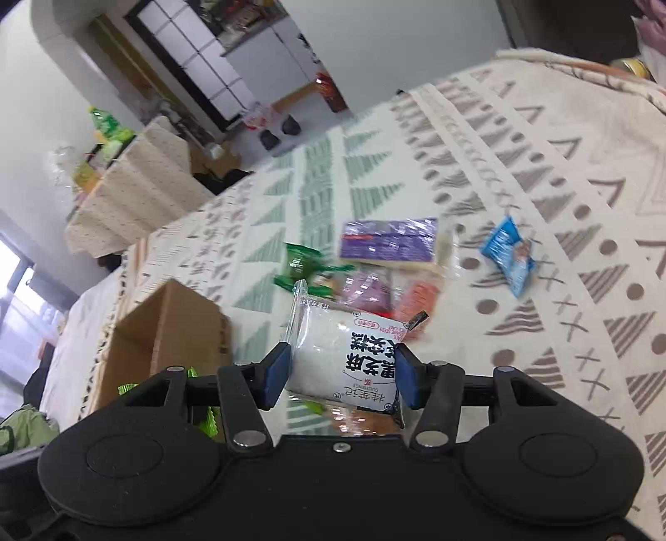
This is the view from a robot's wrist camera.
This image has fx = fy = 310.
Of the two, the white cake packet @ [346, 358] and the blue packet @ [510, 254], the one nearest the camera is the white cake packet.
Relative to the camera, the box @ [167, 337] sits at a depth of 25 cm.
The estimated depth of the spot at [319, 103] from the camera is 204 cm.
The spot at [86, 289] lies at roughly 142 cm from the camera.
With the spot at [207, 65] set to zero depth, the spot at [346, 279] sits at -214 cm.
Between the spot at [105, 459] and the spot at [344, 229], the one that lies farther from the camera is the spot at [344, 229].
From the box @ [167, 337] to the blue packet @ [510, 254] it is 30 cm.
